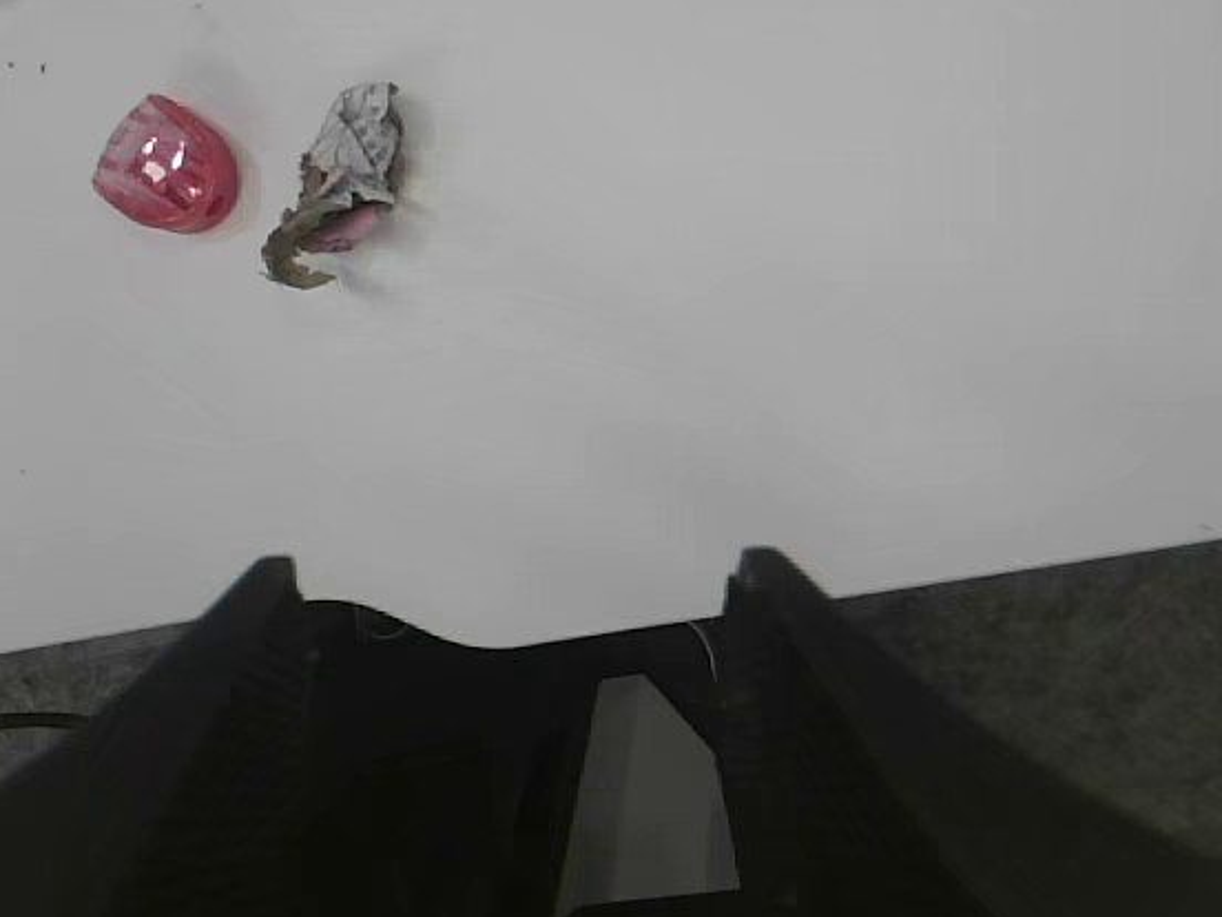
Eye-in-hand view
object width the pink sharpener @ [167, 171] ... 4 cm
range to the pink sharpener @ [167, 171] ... 33 cm
